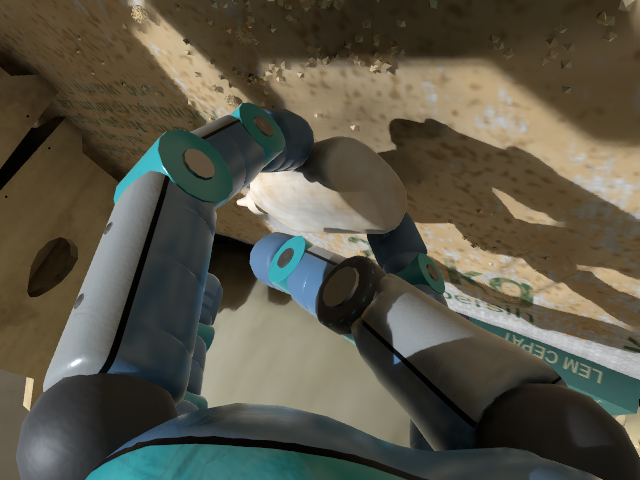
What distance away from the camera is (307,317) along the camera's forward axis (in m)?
0.313

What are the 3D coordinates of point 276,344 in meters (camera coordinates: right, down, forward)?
(-0.031, 0.074, 0.308)

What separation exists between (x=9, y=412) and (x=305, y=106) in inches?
74.46

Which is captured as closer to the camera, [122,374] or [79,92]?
[122,374]

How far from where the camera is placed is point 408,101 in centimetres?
12.9

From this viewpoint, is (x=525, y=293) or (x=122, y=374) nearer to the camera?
(x=122, y=374)

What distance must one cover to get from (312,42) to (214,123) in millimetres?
54

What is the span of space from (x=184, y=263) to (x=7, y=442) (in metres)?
1.998

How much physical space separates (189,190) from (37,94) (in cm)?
22.0

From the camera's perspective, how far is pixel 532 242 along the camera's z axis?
0.163m

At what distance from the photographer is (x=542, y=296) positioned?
19.9cm

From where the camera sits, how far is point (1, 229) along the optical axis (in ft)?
0.824

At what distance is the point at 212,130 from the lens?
84mm

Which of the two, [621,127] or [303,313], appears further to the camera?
[303,313]

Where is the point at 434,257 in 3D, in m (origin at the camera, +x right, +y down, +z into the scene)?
(0.056, 0.009, 0.213)

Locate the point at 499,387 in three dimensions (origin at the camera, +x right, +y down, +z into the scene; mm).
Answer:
(20, 16, 49)

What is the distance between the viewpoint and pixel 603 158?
0.377 feet

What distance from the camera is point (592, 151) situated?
0.376 feet

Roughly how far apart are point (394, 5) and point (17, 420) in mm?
1975

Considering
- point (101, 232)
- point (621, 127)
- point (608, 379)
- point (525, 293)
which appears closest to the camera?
point (621, 127)

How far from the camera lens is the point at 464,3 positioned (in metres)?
0.095

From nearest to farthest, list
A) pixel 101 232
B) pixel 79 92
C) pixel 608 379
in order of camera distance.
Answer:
1. pixel 79 92
2. pixel 608 379
3. pixel 101 232

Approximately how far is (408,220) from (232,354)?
220 mm
